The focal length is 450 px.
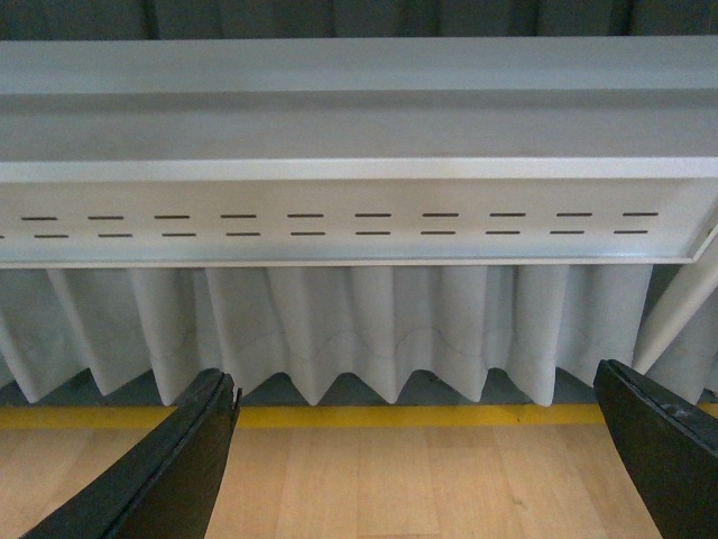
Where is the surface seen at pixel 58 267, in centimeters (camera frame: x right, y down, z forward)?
(-45.2, -1.1, 66.5)

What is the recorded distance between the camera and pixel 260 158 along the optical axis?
0.479 meters

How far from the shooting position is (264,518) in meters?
0.650

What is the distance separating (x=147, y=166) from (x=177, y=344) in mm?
332

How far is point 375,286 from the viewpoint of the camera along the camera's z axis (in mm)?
691

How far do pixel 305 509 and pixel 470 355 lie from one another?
341 millimetres

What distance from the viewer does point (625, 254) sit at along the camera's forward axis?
0.630 meters

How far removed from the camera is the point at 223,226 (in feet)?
1.963

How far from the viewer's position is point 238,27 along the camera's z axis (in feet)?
1.654

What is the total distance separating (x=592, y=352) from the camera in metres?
0.714

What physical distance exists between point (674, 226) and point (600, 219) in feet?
0.363

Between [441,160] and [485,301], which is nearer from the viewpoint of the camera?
[441,160]

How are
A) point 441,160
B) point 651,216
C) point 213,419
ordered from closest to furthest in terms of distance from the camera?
point 213,419, point 441,160, point 651,216

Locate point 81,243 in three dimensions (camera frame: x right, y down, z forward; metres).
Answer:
(-0.395, -0.045, 0.629)

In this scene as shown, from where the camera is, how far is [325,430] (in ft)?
2.588

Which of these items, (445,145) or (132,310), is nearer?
(445,145)

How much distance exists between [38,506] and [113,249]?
0.399 m

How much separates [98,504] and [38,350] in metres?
0.803

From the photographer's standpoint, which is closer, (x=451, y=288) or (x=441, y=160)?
(x=441, y=160)

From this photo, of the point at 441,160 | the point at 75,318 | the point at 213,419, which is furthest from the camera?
the point at 75,318

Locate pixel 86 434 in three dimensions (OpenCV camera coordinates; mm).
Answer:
(-466, 272, 756)

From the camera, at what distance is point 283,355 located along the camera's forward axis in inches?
30.74

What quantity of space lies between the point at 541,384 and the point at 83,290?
74.3 centimetres
